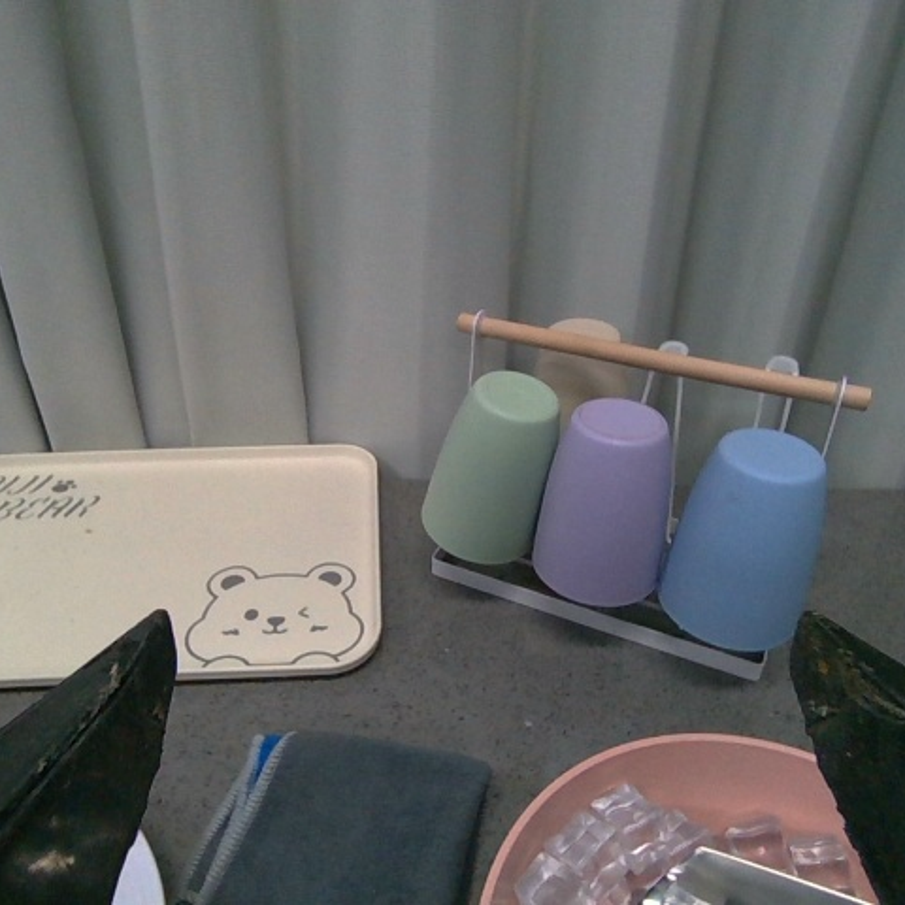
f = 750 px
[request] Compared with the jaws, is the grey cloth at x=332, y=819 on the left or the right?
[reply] Left, that's it.
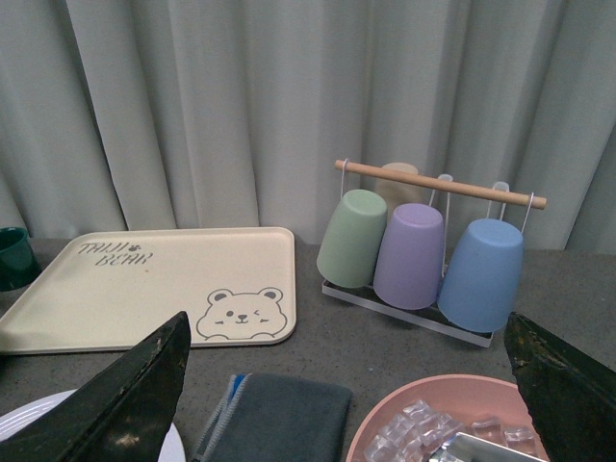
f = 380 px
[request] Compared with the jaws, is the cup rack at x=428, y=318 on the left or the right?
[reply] Right, that's it.
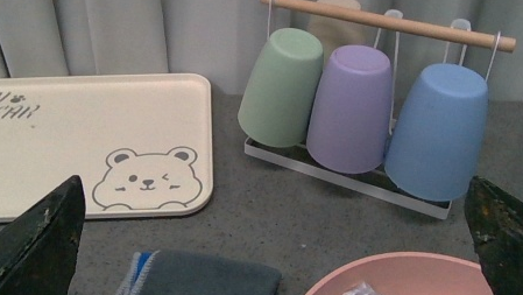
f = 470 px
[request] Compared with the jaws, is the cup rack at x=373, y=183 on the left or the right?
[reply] Right, that's it.
